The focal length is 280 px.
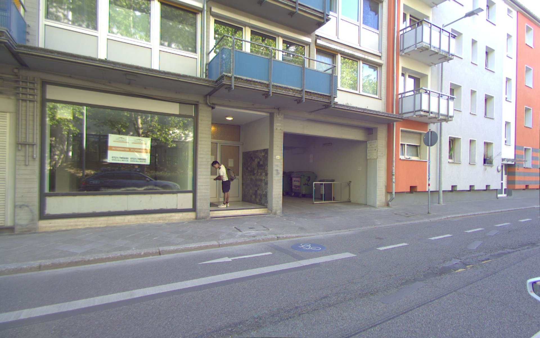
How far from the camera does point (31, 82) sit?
622 centimetres

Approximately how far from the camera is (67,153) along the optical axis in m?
11.0

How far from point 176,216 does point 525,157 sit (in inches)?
965

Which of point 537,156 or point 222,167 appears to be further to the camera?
point 537,156

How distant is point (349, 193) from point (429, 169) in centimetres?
426

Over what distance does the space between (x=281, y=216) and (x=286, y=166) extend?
9.80 meters

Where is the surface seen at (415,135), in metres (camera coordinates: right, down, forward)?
(7.10, -1.68, 13.74)

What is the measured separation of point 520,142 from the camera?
63.4 ft

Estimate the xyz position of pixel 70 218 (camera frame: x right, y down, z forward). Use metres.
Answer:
(-4.86, 1.10, 6.68)

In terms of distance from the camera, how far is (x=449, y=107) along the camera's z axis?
12739 millimetres

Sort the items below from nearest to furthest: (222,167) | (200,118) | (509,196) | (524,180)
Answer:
(200,118) → (222,167) → (509,196) → (524,180)

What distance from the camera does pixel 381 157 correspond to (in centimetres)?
1231

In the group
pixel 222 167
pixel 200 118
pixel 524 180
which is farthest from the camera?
pixel 524 180

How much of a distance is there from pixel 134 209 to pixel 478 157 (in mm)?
18343

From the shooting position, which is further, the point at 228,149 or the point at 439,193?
the point at 439,193

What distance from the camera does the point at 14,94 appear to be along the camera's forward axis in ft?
20.0

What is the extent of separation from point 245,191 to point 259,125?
272 cm

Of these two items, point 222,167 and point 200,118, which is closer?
point 200,118

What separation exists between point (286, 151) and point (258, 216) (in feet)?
33.7

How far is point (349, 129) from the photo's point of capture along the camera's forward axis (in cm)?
1204

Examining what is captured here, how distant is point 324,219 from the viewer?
28.9 ft

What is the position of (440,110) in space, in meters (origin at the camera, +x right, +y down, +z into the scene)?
(7.53, -2.59, 12.36)

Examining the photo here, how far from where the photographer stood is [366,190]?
12.5 m
